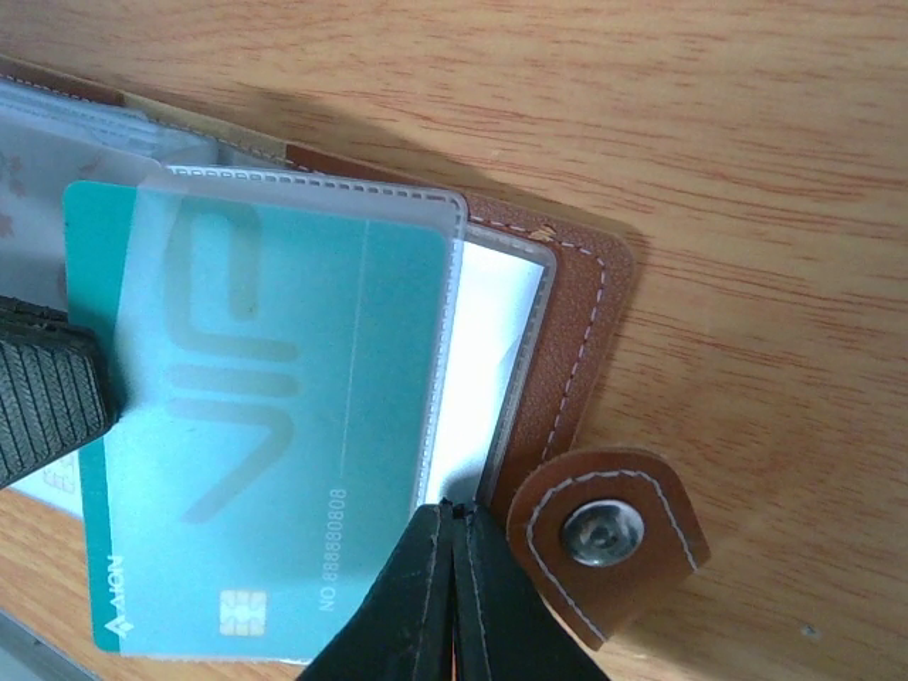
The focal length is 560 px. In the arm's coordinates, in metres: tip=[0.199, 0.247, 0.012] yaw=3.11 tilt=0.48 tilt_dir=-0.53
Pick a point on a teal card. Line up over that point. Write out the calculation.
Teal card: at (270, 332)
Going straight down, the gripper lands at: (466, 518)
Error right in the image: about -0.025 m
Error up in the image: about 0.035 m
Image right, in the arm's axes = (cos(yaw), sin(yaw)) = (cos(3.11), sin(3.11)) = (-1.000, 0.032)
Image up, in the arm's axes = (-sin(yaw), cos(yaw)) = (-0.032, -1.000)
Move = error right * image right + error up * image up = -0.025 * (-1.000, 0.032) + 0.035 * (-0.032, -1.000) = (0.024, -0.036) m
Goal = tip + move = (0.199, 0.247) + (0.024, -0.036) = (0.223, 0.211) m
Length of the move = sqrt(0.024^2 + (-0.036)^2) = 0.043 m
Lined up already (within 0.02 m)? 0.043 >= 0.02, so no
